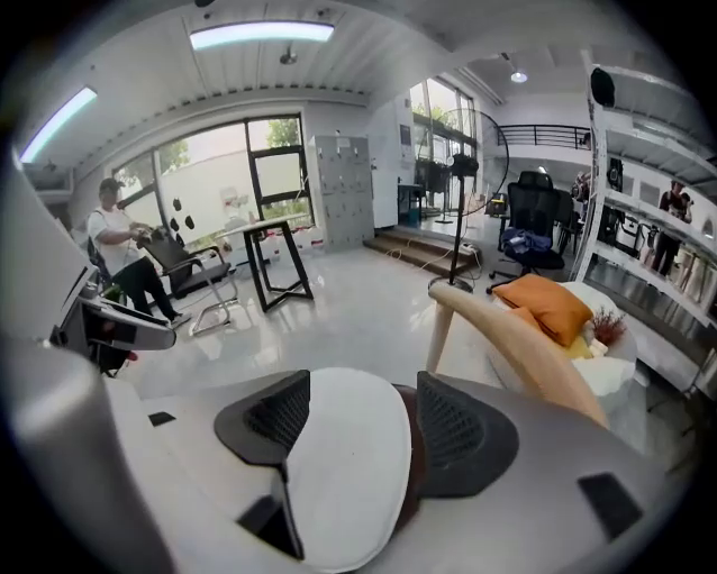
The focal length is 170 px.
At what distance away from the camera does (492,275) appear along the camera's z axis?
5.442ft

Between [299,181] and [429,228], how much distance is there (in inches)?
107.16

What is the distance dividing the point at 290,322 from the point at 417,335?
1.022m

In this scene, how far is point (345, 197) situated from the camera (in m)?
2.787

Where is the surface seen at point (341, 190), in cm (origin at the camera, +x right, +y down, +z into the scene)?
(-30.8, -165.3, 269.9)

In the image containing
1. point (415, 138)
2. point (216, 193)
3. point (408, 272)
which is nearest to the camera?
point (408, 272)

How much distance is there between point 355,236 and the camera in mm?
3195

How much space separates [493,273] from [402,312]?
1291 mm

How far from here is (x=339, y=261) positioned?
265.7 centimetres

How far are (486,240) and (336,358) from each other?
7.665 ft

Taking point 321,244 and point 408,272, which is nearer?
point 408,272

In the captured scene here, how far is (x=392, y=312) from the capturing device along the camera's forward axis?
4.500 ft

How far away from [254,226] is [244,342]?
92.5 centimetres

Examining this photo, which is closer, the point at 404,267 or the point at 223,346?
the point at 223,346

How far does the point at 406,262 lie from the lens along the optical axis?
7.574ft

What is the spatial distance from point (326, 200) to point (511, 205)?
259.4 cm

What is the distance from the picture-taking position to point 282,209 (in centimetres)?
311.7

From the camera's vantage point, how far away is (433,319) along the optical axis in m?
1.236

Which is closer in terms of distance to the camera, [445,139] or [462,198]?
[462,198]

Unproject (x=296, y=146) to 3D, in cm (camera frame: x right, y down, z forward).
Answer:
(-123.1, -270.5, 266.8)

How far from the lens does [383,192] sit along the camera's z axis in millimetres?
3064

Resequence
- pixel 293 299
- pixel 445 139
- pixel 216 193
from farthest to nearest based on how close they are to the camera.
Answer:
pixel 445 139, pixel 216 193, pixel 293 299

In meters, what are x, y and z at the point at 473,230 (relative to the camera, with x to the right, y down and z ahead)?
(2.053, -1.009, 2.620)
